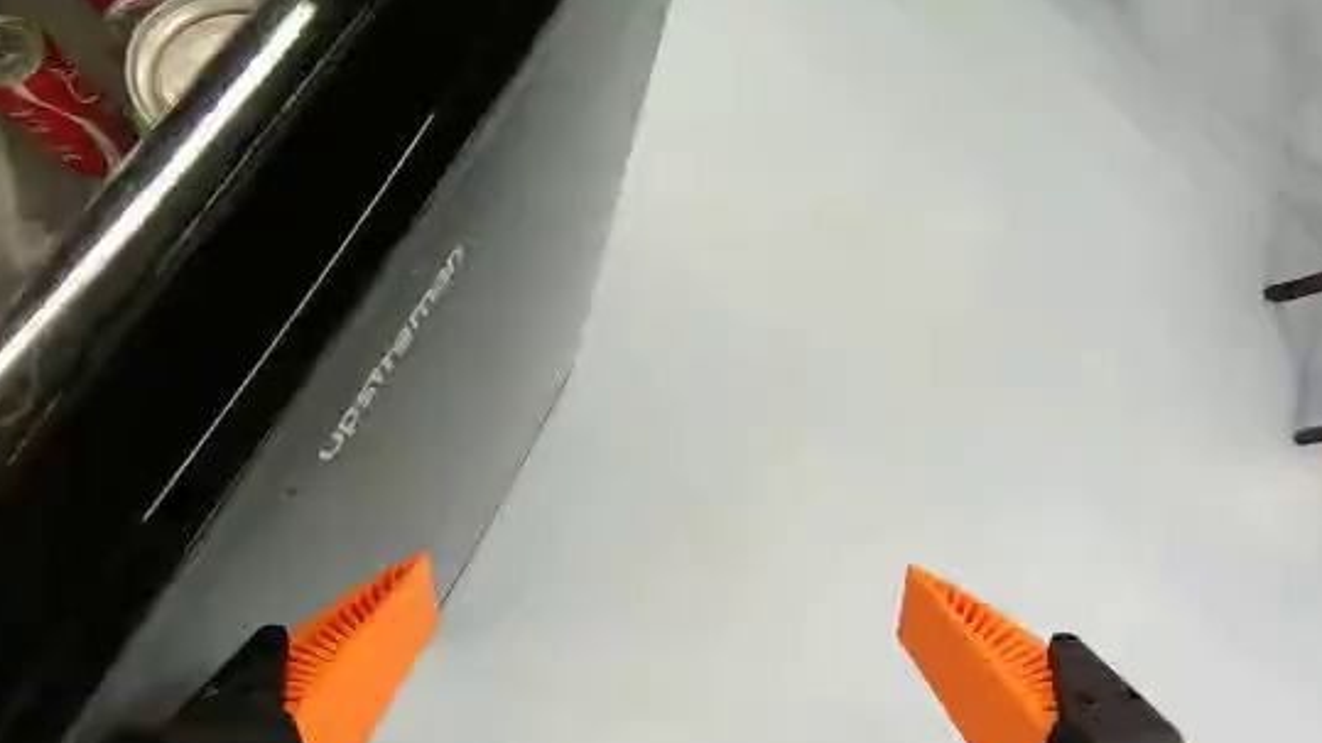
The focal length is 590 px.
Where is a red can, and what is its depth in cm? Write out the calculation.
Position in the image: (52, 96)
Opposite edges: (14, 121), (75, 65)
Apparent span = √((75 - 14)² + (121 - 65)²) = 83 px
True span ≈ 5.5 cm
Depth = focal length · true span / apparent span = 590 · 5.5 / 83 = 39.1 cm
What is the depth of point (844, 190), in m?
1.108
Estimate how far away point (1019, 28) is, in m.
1.277
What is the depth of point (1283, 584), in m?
1.248
